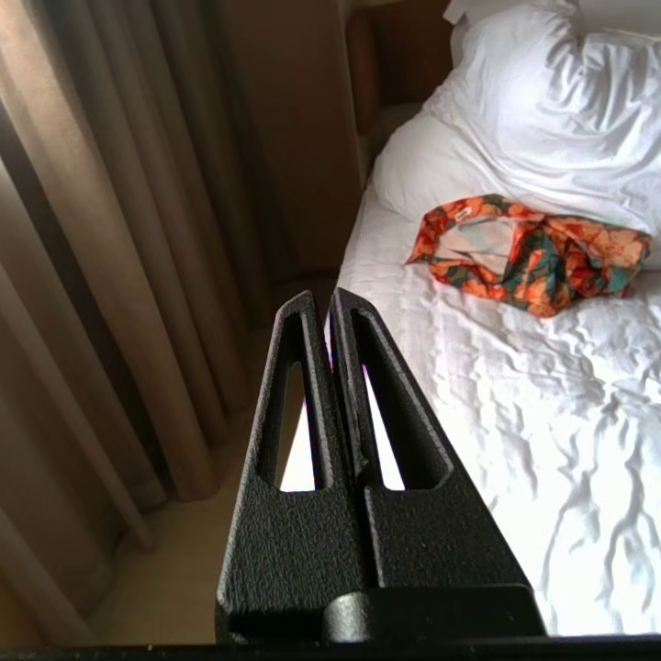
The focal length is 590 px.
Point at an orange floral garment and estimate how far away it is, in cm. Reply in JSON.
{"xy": [576, 255], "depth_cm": 105.9}
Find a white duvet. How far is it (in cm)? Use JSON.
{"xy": [644, 405], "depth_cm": 85.9}
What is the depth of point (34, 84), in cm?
89.2
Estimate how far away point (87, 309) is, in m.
1.156
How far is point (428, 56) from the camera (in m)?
1.745
